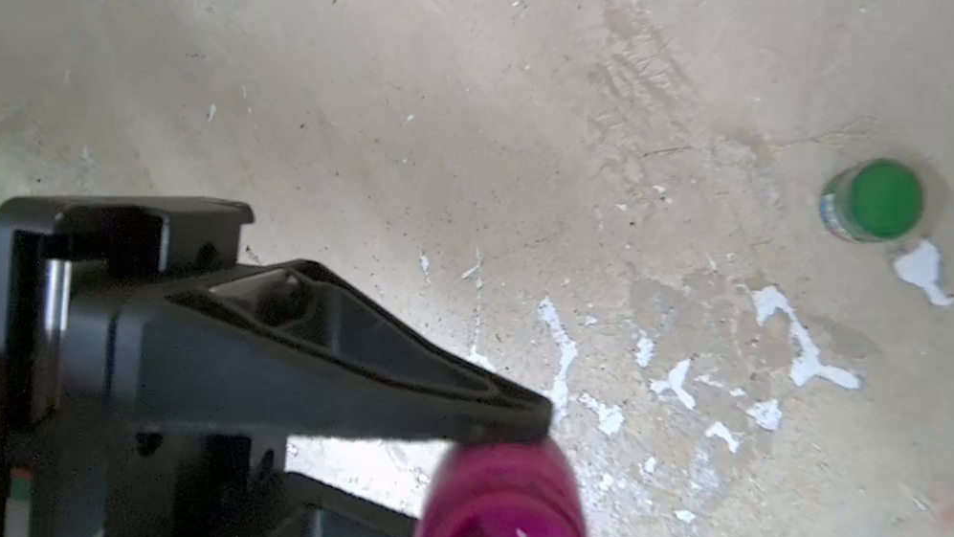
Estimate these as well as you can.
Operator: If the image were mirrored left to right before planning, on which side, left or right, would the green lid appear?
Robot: left
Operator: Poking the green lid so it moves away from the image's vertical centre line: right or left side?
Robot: left
